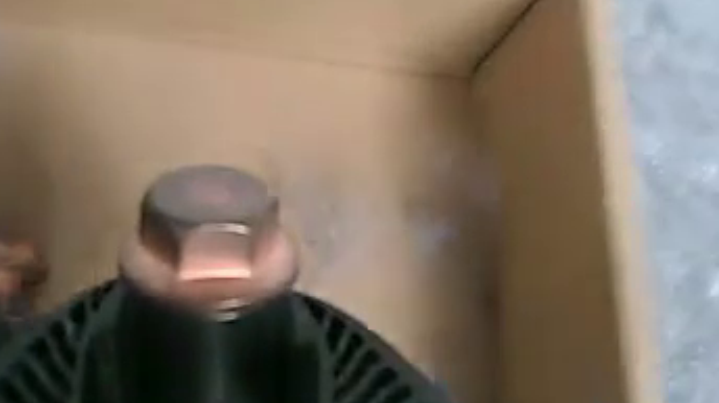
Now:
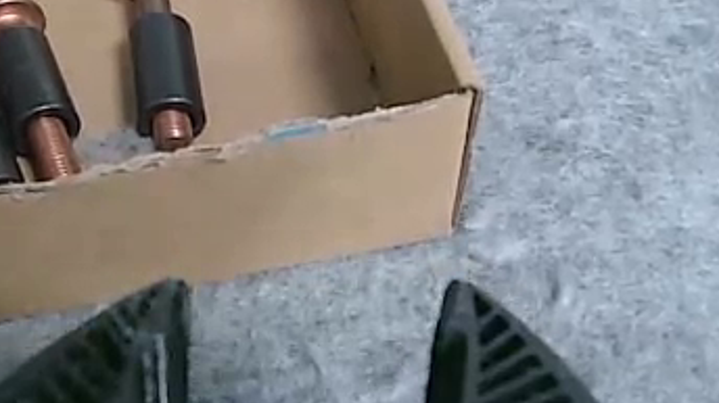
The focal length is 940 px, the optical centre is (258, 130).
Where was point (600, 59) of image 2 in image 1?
out of view
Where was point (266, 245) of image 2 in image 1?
out of view
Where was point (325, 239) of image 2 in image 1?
out of view
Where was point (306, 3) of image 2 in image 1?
[432, 333]
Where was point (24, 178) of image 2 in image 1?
out of view
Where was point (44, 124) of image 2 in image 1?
out of view
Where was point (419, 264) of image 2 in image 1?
out of view
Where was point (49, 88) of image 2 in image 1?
out of view
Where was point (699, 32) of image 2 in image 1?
out of view
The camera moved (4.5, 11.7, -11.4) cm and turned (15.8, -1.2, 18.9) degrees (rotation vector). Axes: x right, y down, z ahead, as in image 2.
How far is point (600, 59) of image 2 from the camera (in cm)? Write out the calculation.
Match in image 1: out of view, so can't triangulate
Depth ≈ 27.1 cm
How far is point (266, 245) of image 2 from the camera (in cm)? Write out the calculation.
Match in image 1: out of view, so can't triangulate
Depth ≈ 21.9 cm
